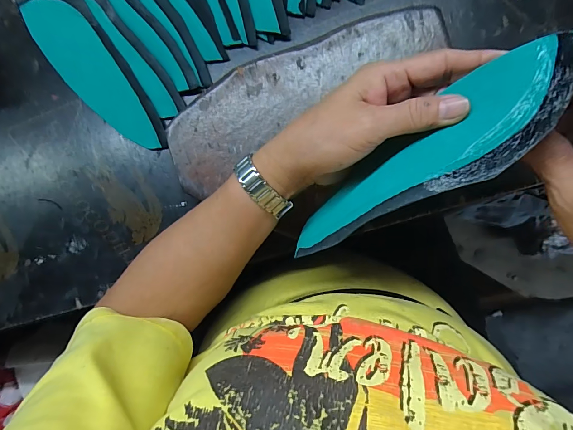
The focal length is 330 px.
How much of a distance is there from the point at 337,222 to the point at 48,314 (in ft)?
1.06

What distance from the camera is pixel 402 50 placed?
306 mm

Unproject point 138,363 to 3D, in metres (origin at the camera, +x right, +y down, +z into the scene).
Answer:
(-0.098, 0.098, 0.213)

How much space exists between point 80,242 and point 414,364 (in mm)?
332

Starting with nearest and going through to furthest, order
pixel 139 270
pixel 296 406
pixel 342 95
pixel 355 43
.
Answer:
pixel 296 406 → pixel 342 95 → pixel 139 270 → pixel 355 43

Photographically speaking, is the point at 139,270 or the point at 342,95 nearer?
the point at 342,95

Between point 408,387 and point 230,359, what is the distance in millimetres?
106

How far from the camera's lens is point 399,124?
0.675ft

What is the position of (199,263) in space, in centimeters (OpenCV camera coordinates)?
(-7.0, 3.8, 25.7)

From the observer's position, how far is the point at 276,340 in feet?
0.71

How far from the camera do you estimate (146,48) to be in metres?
0.32

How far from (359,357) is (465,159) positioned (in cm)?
13.3

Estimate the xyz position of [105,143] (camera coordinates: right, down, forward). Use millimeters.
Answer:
(-190, -75, 337)

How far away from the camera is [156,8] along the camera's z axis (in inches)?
12.65

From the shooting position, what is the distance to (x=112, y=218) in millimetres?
335

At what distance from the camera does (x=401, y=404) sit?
0.18 m

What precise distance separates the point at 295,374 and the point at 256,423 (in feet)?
0.11

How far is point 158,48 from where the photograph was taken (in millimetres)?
322

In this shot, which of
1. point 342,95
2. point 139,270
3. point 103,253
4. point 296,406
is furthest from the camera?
point 103,253

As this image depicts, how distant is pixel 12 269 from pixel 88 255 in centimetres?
9.2

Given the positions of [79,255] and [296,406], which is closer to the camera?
[296,406]

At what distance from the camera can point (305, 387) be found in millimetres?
181

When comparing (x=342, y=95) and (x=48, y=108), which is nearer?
(x=342, y=95)
